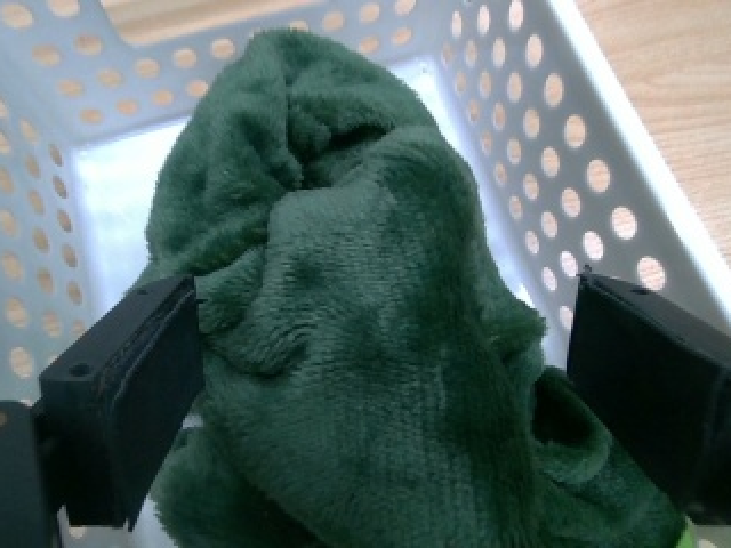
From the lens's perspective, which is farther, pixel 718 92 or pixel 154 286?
pixel 718 92

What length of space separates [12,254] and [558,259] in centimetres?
16.4

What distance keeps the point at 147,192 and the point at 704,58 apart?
24.2cm

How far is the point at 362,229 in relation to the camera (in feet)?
0.307

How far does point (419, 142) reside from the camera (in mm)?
107

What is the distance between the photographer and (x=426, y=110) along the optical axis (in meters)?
0.146

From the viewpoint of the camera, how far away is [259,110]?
0.400ft

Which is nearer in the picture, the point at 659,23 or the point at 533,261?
the point at 533,261

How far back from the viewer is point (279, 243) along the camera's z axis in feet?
0.314

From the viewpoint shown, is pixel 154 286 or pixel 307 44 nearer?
pixel 154 286

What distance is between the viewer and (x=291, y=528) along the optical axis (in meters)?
0.097

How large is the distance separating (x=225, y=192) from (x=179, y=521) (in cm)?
7.4

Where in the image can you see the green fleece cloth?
(352, 343)

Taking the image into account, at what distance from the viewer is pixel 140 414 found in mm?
68

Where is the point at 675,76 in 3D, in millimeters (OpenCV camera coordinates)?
(132, -84, 219)

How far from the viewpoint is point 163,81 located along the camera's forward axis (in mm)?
181

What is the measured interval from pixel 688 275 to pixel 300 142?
0.099 meters

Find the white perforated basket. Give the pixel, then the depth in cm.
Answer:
(590,172), 13.6 cm

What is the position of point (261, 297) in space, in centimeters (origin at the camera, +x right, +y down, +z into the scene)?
(-2.0, 0.5, 9.3)
